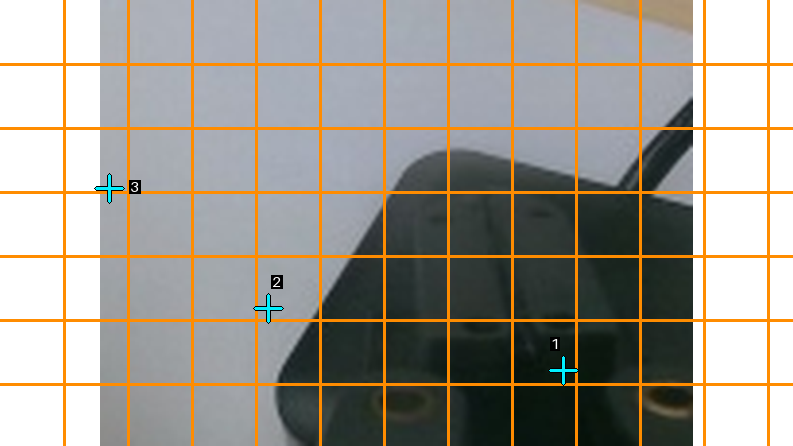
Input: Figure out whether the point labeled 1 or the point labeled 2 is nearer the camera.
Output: The point labeled 1
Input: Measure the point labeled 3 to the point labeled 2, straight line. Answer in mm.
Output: Roughly 62 mm
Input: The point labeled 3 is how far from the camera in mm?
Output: Roughly 222 mm
